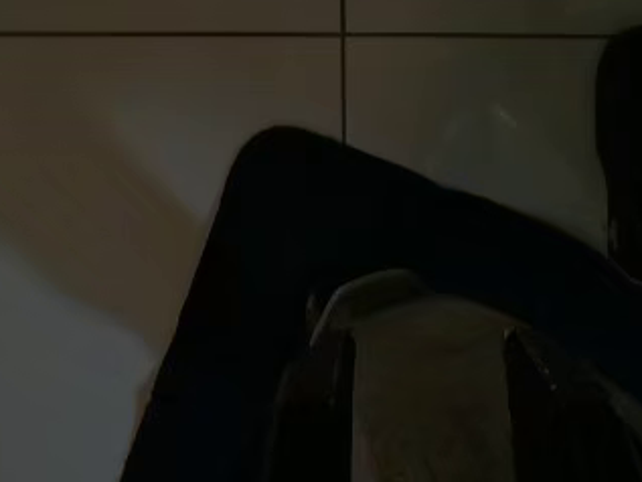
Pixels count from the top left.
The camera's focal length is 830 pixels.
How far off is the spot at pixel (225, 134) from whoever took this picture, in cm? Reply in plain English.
Relative to the camera, the spot at pixel (225, 134) sits at a depth of 59.9 cm.

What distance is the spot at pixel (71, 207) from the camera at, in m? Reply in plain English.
The z-distance from the camera to the spot at pixel (71, 207) is 0.594 m.

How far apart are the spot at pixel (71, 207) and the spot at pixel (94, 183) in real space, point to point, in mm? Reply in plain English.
The distance from the spot at pixel (71, 207) to the spot at pixel (94, 183) is 23 mm.

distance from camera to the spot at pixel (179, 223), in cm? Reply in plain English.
In this image, the depth of the spot at pixel (179, 223) is roughly 60.1 cm.

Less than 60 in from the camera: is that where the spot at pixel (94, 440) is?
yes

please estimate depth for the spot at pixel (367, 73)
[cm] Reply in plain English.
The spot at pixel (367, 73) lies at roughly 59.2 cm from the camera.

